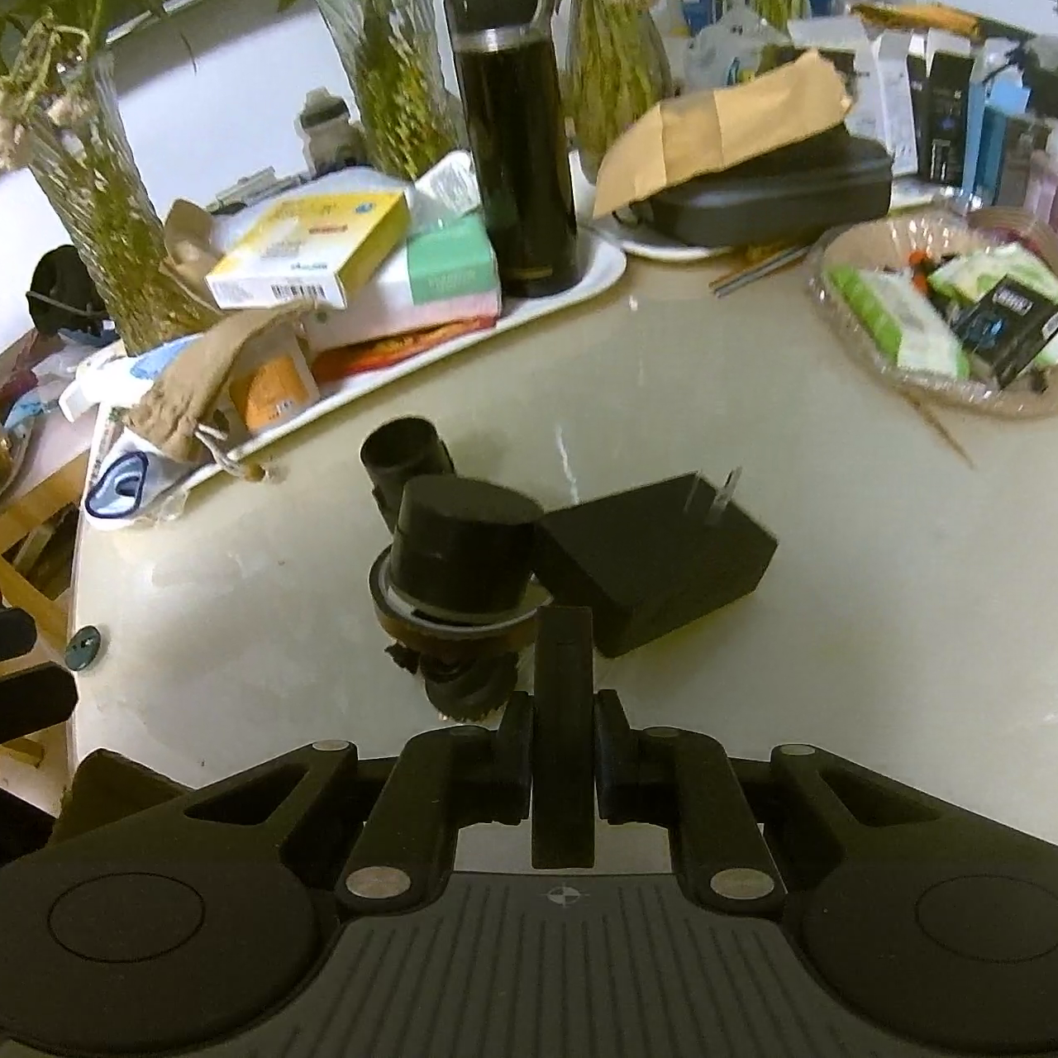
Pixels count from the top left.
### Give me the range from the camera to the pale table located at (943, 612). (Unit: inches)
about 9.5 inches

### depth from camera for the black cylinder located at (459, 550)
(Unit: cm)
about 22.4 centimeters

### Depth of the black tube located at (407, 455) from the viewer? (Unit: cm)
about 28.1 centimeters

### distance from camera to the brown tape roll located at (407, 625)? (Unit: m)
about 0.226 meters

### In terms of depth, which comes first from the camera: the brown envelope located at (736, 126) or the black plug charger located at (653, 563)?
the black plug charger

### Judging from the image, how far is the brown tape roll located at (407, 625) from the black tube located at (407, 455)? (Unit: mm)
about 93 millimeters

